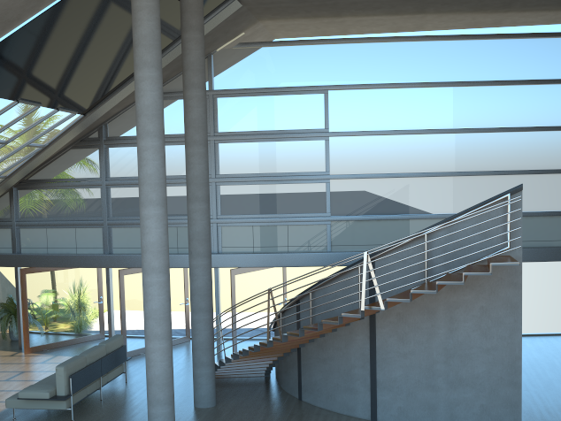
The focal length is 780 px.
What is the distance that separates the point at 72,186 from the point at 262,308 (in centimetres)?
510

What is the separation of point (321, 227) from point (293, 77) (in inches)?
127

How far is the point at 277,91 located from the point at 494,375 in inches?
313

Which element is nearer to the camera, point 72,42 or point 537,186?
point 72,42

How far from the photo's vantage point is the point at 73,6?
1109 cm

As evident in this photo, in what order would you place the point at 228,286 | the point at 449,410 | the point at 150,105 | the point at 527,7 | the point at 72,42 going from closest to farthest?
the point at 150,105 < the point at 449,410 < the point at 72,42 < the point at 527,7 < the point at 228,286

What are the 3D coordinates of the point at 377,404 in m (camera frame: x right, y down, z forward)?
(1.50, 3.01, 12.03)

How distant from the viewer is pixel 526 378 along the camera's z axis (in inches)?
573

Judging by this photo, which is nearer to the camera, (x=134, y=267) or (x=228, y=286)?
(x=134, y=267)

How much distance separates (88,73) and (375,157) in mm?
6156

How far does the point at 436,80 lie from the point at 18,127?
843cm

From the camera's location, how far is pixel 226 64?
1687 cm

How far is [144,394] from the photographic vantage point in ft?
46.1

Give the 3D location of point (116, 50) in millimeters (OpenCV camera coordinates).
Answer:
(-2808, -2724, 13589)

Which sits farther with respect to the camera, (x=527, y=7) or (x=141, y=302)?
(x=141, y=302)

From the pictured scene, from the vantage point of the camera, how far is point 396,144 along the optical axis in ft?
54.4

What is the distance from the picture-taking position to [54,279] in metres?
18.4

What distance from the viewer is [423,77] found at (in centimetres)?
1657

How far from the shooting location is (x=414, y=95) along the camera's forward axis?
54.3ft

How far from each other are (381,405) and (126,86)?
7929mm

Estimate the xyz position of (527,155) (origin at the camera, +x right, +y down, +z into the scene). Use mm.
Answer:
(5196, -1154, 16606)

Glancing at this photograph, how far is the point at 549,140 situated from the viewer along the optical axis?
1660 centimetres

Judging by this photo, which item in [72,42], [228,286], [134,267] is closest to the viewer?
[72,42]
